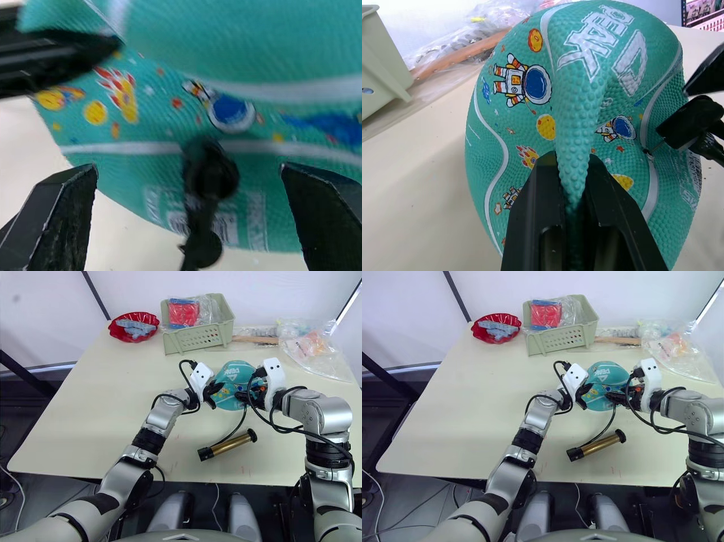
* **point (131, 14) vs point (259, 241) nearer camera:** Point (131, 14)
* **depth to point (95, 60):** 5.6 inches
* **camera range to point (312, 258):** 3.4 inches
